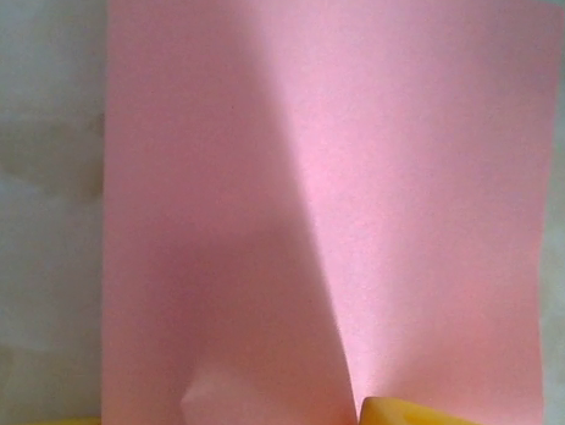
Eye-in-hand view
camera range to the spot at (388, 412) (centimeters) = 8.3
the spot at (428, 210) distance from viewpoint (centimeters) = 10.0
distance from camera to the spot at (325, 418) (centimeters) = 9.1
